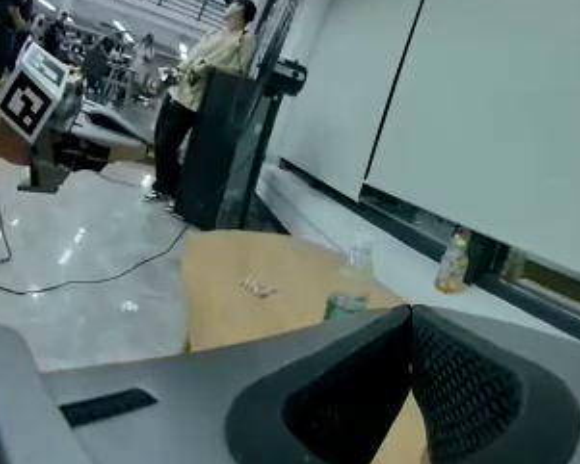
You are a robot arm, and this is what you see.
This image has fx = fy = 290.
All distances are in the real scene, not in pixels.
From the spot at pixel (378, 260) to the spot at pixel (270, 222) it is 1469 millimetres.
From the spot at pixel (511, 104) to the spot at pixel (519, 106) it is 38 millimetres.
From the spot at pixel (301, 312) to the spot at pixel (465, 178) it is 879 millimetres.
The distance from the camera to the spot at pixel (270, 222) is 2596 millimetres.
